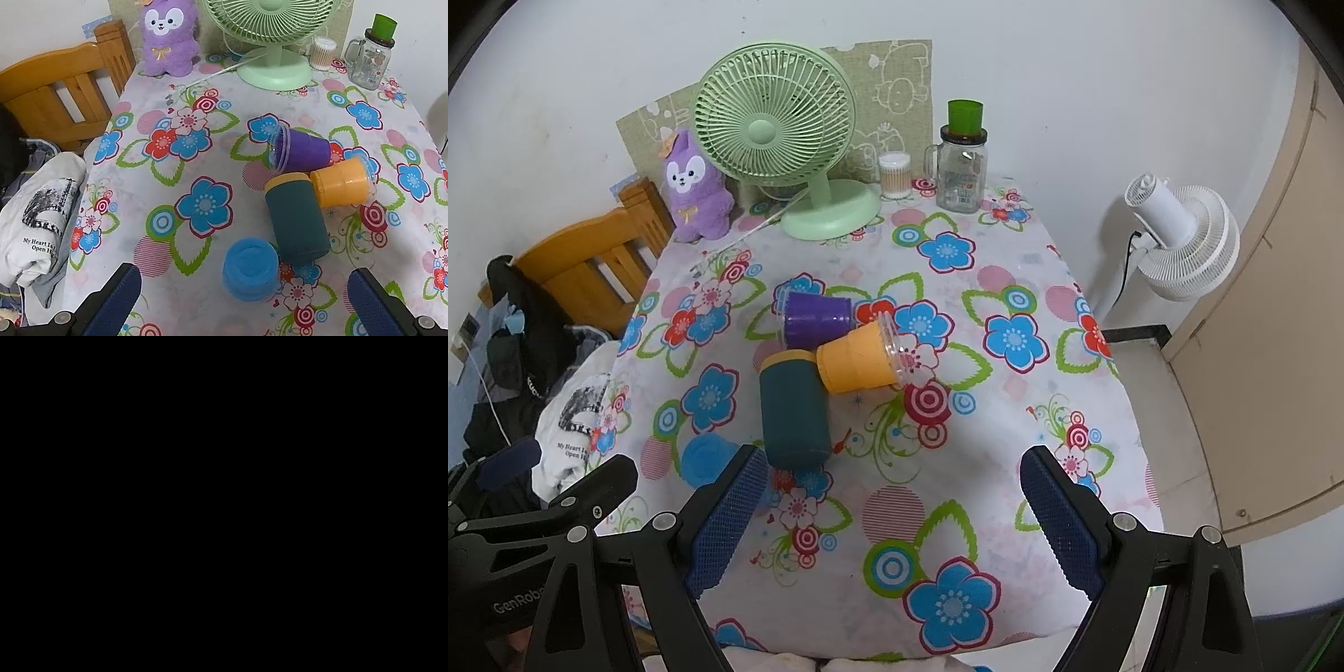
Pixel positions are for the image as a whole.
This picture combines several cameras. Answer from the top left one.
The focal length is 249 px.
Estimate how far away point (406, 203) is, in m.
0.363
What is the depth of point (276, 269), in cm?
24.1
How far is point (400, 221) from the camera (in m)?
0.348
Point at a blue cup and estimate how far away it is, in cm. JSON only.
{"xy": [250, 269], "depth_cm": 24.0}
